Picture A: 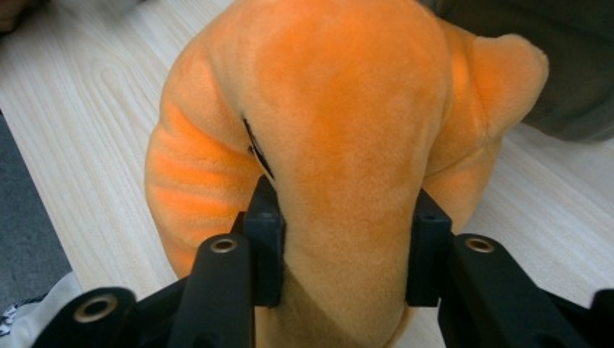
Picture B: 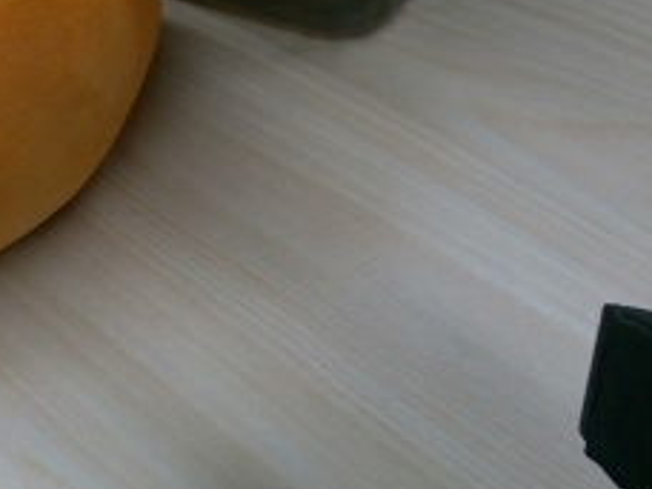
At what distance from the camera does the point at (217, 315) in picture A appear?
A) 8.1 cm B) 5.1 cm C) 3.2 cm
B)

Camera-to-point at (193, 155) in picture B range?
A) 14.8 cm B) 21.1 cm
B)

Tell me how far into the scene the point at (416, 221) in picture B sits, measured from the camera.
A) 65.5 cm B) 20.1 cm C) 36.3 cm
B)

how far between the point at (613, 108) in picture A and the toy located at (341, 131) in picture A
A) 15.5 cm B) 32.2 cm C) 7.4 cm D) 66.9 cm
A)

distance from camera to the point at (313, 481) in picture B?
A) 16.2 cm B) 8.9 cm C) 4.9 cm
A)

